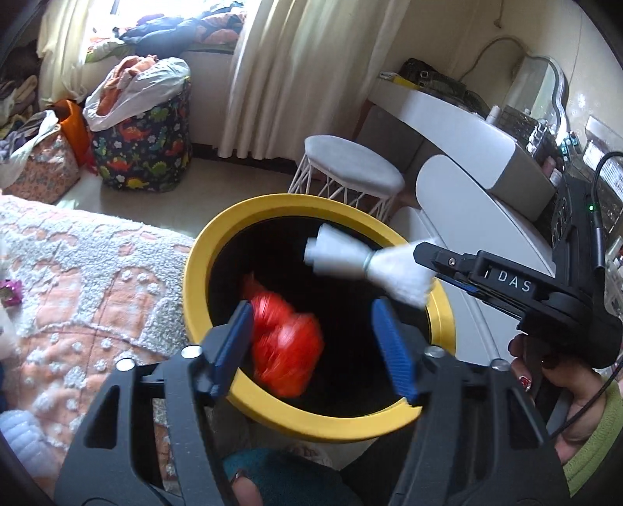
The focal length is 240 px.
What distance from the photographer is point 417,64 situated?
85.8cm

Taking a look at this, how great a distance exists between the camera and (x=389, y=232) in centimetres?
30.4

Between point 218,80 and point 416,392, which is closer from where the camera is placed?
point 416,392

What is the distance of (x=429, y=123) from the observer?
0.616 metres

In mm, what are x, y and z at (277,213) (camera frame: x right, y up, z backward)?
(-39, 40, -275)

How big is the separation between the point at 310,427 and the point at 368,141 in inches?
53.22

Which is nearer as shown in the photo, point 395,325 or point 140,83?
point 395,325

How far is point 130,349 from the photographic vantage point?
0.130m

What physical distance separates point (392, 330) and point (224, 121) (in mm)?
1183

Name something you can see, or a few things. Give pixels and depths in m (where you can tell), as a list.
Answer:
- dinosaur-print laundry bag (144, 148): 0.744 m
- blurred red bag (287, 350)

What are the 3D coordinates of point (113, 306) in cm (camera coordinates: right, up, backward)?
(-16.4, -4.9, -14.4)

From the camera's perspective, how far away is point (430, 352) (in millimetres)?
75

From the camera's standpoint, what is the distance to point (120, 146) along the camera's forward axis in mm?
685

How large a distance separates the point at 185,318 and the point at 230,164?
4.279 ft

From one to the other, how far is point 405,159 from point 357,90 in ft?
1.754

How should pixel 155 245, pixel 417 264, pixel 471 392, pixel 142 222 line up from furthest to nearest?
1. pixel 142 222
2. pixel 155 245
3. pixel 417 264
4. pixel 471 392

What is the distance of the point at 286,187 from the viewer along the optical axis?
128.9 cm

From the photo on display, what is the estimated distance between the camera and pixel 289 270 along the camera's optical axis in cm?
31.1
